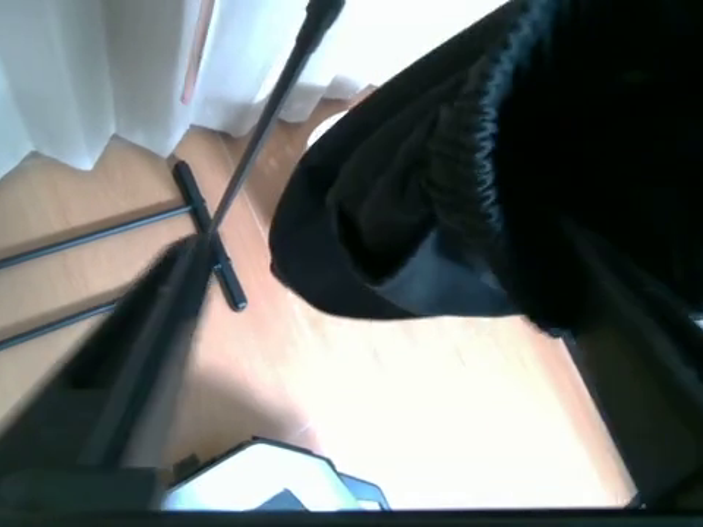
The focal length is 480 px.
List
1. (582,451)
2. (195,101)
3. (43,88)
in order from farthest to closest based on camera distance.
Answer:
(582,451) → (195,101) → (43,88)

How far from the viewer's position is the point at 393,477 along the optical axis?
1.193 m

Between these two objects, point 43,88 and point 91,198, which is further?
point 91,198

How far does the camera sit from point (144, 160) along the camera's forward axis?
1151 millimetres

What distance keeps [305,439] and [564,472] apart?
32.28 inches

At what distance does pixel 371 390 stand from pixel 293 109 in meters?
0.764

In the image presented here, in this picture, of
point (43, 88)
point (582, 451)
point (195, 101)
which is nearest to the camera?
point (43, 88)

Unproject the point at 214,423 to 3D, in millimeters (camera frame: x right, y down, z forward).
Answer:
(-307, 359, 1060)

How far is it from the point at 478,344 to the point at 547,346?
0.889 feet

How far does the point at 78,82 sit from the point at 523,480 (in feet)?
4.700

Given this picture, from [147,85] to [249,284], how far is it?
51.2cm

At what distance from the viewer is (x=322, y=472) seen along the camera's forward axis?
0.901 meters

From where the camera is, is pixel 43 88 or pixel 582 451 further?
pixel 582 451

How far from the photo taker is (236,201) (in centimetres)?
124.3

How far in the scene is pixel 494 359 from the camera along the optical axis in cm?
143.7

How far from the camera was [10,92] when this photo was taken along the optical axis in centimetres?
77.2

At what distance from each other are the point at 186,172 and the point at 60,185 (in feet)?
0.906

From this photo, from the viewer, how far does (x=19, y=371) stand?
931 mm

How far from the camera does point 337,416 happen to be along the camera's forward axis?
1184 millimetres

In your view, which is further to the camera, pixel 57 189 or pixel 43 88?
pixel 57 189

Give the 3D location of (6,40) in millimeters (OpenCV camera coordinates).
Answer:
(-480, -311, 650)

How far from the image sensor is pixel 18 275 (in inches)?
38.11

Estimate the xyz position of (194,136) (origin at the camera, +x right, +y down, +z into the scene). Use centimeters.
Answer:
(-40.7, -32.8, 122.5)
